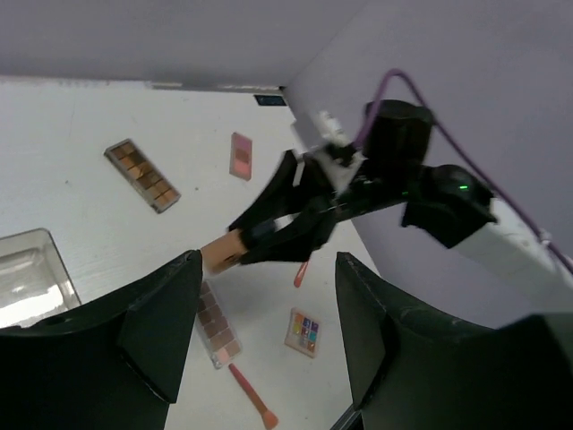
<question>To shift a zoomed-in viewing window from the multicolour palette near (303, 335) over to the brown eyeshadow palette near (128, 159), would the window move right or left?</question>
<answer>left</answer>
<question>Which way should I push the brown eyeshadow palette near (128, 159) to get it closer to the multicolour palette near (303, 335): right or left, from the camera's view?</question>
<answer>right</answer>
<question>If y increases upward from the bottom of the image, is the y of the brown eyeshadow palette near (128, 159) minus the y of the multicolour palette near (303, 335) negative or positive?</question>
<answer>positive</answer>
